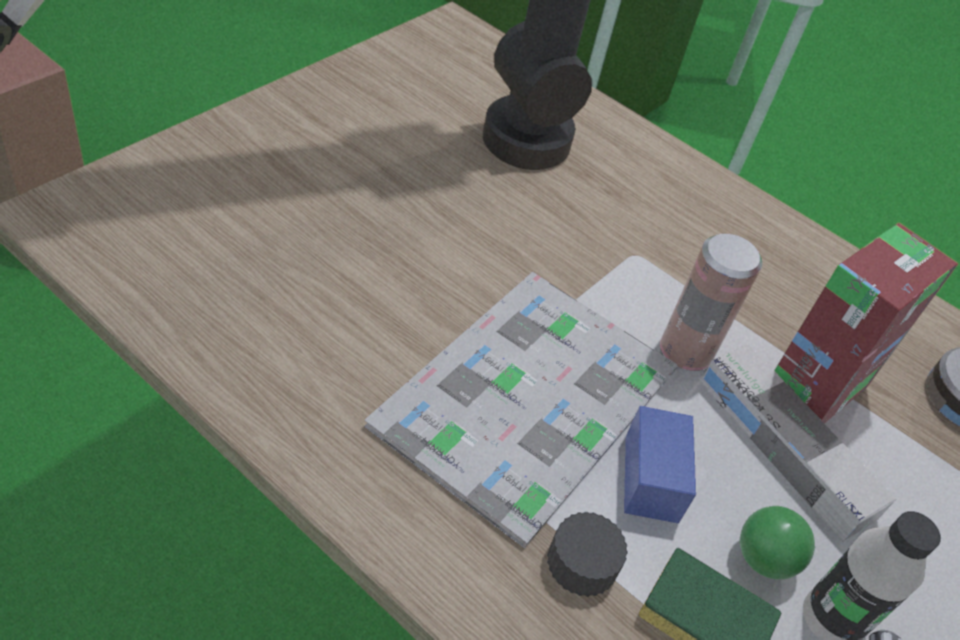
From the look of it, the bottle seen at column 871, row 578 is 0.657 m from the camera.
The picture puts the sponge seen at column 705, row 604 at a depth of 0.703 m.
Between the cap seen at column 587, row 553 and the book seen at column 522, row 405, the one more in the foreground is the cap.
